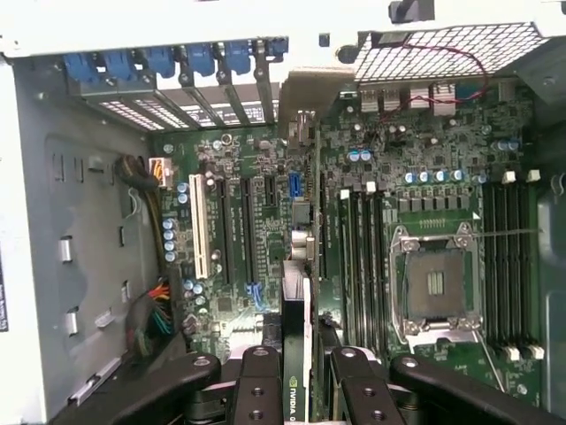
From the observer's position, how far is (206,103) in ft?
0.732

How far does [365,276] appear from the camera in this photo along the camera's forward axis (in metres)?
0.299

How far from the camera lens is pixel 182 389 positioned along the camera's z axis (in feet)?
0.291

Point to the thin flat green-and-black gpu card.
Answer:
(298, 390)

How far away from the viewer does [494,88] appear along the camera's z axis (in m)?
0.278

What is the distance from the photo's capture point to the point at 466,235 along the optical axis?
0.292 meters

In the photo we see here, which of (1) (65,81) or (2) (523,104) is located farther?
(2) (523,104)

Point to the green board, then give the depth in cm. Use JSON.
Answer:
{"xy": [354, 230], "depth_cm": 29.6}

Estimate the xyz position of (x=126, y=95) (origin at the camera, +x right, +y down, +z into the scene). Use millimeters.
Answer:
(-86, -67, 191)

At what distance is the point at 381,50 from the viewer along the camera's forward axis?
0.201 m

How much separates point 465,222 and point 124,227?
27.3 cm

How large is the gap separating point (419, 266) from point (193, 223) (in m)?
0.195

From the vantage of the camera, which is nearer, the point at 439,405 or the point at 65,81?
the point at 439,405

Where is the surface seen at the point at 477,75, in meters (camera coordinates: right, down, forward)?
(0.145, -0.105, 0.256)

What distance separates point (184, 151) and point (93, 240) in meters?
0.117

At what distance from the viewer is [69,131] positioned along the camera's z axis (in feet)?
0.616

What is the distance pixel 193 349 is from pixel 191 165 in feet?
0.526

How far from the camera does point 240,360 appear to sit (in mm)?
108
